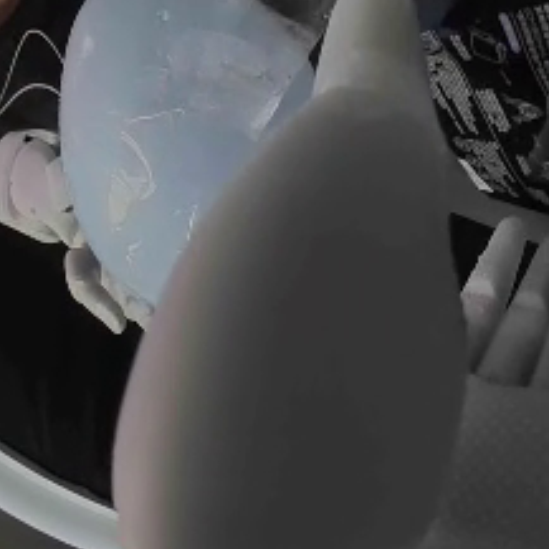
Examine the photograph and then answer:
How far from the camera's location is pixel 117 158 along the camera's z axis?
18.2cm

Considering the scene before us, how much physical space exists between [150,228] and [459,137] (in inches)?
6.86

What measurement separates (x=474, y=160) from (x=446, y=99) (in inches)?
1.78

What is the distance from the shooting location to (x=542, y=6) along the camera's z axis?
0.201 feet

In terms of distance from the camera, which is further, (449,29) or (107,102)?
(107,102)

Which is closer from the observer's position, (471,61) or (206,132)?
(471,61)

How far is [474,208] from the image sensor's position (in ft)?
0.750

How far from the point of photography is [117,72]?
17.3 centimetres

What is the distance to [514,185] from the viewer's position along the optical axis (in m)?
0.155

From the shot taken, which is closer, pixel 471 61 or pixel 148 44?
pixel 471 61

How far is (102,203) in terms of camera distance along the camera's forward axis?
19.7cm

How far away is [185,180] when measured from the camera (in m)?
0.173

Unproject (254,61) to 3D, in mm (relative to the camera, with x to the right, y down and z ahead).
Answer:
(-15, -89, 172)

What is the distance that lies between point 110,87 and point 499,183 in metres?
0.228

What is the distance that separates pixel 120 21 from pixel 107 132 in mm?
51

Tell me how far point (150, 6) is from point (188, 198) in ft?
0.306

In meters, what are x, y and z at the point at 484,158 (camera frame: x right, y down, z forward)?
(0.112, -0.049, 0.155)

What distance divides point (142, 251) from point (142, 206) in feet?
0.073

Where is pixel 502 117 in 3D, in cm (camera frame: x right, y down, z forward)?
(9.6, -5.3, 11.6)

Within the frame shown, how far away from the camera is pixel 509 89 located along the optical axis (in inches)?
3.91

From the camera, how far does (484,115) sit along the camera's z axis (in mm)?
125
